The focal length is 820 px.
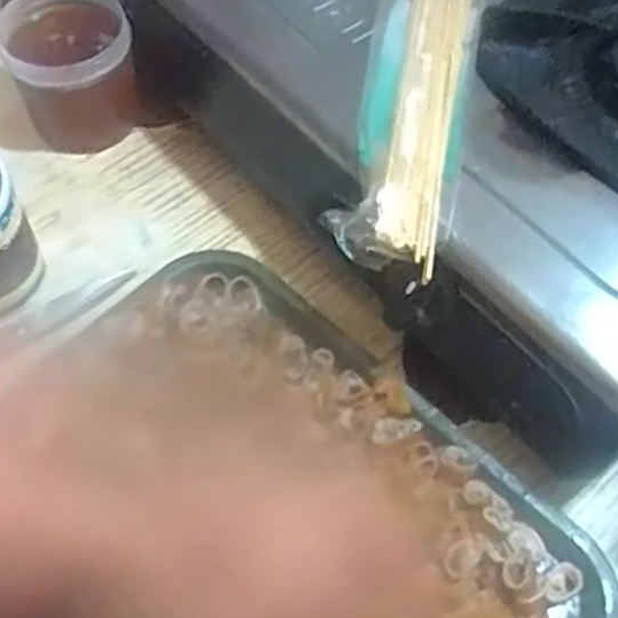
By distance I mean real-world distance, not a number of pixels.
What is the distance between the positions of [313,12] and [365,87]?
0.283ft

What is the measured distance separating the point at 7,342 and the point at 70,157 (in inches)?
6.17

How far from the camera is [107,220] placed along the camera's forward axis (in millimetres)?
592

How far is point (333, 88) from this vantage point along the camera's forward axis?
49.1 centimetres

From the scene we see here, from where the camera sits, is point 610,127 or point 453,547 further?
point 610,127

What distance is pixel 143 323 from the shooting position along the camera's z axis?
1.689 ft

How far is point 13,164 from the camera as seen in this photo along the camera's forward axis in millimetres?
616

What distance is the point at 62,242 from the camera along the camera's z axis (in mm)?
582

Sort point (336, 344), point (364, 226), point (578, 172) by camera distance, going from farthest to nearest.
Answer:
point (336, 344), point (578, 172), point (364, 226)

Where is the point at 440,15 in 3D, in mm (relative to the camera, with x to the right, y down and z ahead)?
(83, -185, 511)

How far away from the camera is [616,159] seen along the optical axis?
1.567 feet

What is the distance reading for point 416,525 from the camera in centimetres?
44.6

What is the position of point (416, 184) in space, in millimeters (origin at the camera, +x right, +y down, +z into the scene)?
(58, -67, 436)

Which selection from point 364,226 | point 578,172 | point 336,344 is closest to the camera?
point 364,226

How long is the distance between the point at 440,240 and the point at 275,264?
0.181 metres

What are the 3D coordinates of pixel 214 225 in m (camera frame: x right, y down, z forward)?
(-0.068, -0.060, 0.591)

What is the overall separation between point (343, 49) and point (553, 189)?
0.158 metres

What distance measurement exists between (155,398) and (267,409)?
6.6cm

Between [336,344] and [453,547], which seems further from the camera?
[336,344]

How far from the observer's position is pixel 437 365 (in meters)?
0.522

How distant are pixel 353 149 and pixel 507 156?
0.293 ft

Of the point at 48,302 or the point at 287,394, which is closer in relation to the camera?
the point at 287,394

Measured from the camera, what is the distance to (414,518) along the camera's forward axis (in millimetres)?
448
